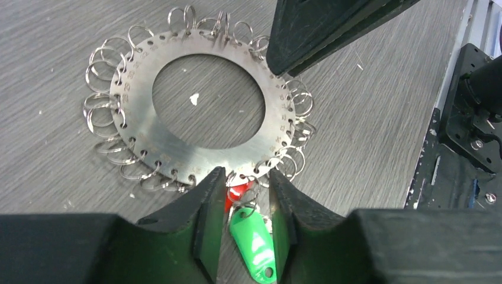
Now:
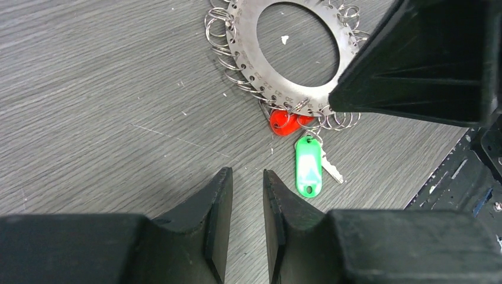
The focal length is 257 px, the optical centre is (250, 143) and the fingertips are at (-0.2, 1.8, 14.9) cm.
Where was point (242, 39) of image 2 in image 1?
[136, 119]
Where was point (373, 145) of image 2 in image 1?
[334, 184]
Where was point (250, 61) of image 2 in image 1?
[152, 143]
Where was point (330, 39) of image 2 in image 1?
[248, 80]
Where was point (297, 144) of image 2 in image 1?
[231, 225]
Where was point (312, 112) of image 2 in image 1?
[245, 177]
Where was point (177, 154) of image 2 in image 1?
out of view
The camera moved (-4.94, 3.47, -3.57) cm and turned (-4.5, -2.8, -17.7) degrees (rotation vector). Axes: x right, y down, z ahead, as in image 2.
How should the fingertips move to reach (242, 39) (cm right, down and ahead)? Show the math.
Match in image 1: (136, 119)
Lens distortion: small
With the camera's turn undone = (136, 119) rotated by (4.5, 2.8, 17.7) degrees = (165, 68)
Disparity in x = 165 - 242 = -77 px
Pixels from centre = 165 - 250 = -85 px
Depth = (focal length * move right - pixels from centre * move ahead) / disparity = (257 * (-4.94) - (-85) * (-3.57)) / (-77) = (-1269.58 - 303.45) / (-77) = -1573.03 / (-77) = 20.4 cm
Right of the camera = (x - centre x) * depth / focal length = (242 - 250) * 20.4 / 257 = -0.6 cm
Down from the camera = (y - centre y) * depth / focal length = (39 - 143) * 20.4 / 257 = -8.3 cm
From the fingertips = (right, down, depth) - fingertips = (-0.6, -8.3, 20.4) - (-0.2, 1.8, 14.9) = (-0.4, -10.1, 5.5) cm
Is that point where the fingertips would close? no
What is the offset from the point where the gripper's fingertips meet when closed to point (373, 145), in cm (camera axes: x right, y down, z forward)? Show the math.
Match in image 1: (334, 184)
Lens distortion: small
With the camera's turn undone = (334, 184) rotated by (4.5, 2.8, 17.7) degrees = (333, 190)
Disparity in y = 190 - 145 = 45 px
Pixels from centre = 190 - 143 = 47 px
Depth = (focal length * move down - pixels from centre * move ahead) / disparity = (257 * 3.47 - 47 * (-3.57)) / 45 = (891.79 - (-167.79)) / 45 = 1059.58 / 45 = 23.5 cm
Right of the camera = (x - centre x) * depth / focal length = (373 - 250) * 23.5 / 257 = 11.2 cm
Down from the camera = (y - centre y) * depth / focal length = (145 - 143) * 23.5 / 257 = 0.2 cm
From the fingertips = (right, down, depth) - fingertips = (11.2, 0.2, 23.5) - (-0.2, 1.8, 14.9) = (11.4, -1.6, 8.6) cm
Is that point where the fingertips would close? no
